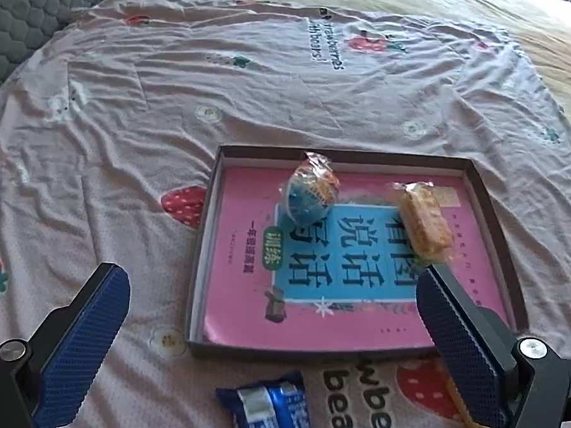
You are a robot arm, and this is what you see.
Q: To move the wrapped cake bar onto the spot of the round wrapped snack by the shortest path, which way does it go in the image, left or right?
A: Left.
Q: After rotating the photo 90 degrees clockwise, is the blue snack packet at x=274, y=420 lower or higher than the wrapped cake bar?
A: Higher.
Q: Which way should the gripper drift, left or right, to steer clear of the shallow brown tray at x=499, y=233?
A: Left.
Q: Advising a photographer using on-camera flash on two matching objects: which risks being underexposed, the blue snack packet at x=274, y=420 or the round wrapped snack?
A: The round wrapped snack.
